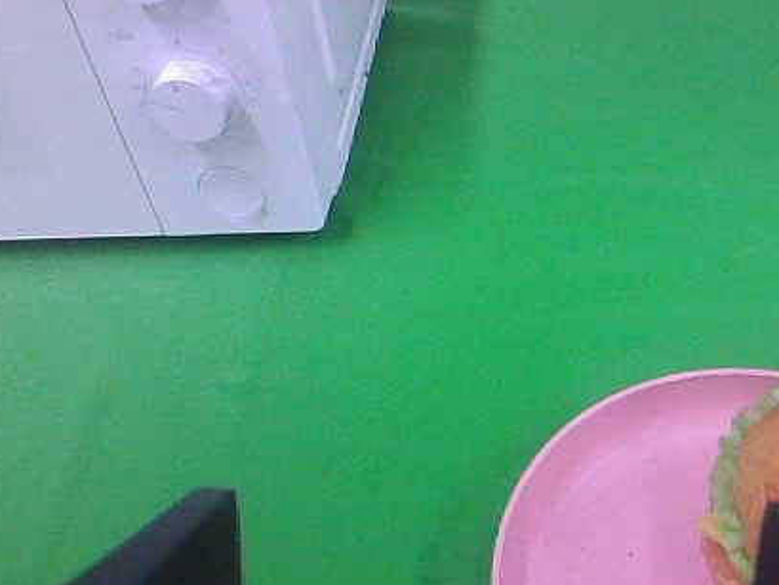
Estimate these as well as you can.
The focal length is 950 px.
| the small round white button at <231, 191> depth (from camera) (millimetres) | 510 |
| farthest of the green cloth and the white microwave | green cloth |
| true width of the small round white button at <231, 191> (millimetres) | 34 |
